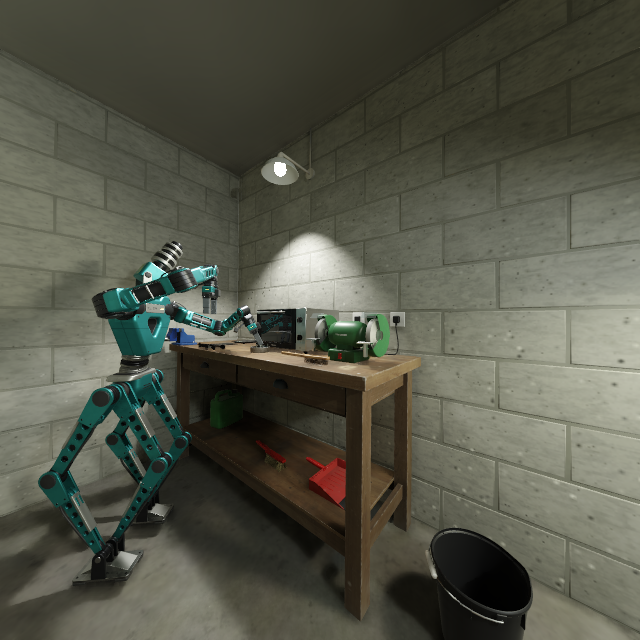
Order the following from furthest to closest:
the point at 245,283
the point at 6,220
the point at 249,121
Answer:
the point at 245,283, the point at 249,121, the point at 6,220

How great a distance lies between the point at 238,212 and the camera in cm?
239.1

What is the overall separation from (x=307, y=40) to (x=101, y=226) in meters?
1.65

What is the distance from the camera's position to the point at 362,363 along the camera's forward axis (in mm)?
1063

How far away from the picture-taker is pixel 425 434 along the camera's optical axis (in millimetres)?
1267

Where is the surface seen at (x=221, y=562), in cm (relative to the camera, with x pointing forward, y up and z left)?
(105.7, -106.7, 43.3)

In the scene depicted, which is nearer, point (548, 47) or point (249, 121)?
point (548, 47)

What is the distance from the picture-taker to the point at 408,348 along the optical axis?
1.33m

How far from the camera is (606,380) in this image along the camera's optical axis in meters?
0.88

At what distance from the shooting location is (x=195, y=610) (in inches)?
34.68

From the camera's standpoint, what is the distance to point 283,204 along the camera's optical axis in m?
1.98

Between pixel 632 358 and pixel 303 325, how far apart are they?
4.227 ft

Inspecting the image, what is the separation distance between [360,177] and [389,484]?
1773mm

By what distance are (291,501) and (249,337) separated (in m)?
1.44

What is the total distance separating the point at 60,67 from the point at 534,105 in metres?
2.47

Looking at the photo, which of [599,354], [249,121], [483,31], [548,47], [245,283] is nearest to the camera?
[599,354]

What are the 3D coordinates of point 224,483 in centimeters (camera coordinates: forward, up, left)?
(157.0, -106.8, 62.4)

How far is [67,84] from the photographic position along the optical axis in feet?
4.82

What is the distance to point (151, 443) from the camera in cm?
106.3

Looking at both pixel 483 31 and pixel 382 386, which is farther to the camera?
pixel 483 31

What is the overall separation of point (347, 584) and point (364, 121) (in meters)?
2.32

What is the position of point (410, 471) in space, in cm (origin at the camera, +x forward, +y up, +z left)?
(125.7, -79.3, -47.3)

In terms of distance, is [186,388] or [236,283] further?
[236,283]
